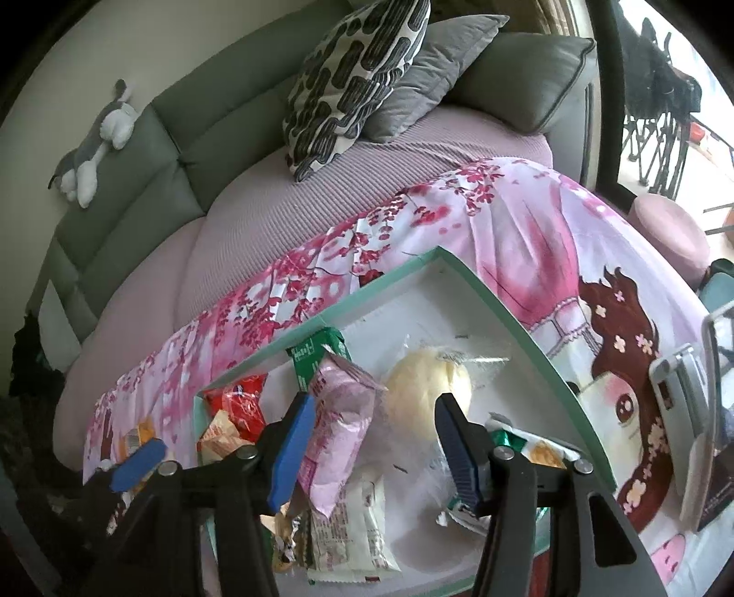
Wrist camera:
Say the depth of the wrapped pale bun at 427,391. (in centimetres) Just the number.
15.2
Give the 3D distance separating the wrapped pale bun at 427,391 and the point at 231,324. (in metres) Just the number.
0.274
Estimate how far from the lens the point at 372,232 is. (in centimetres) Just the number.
31.4
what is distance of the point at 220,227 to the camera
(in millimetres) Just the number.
516
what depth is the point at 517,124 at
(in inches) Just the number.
13.8
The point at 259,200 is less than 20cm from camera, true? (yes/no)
No.
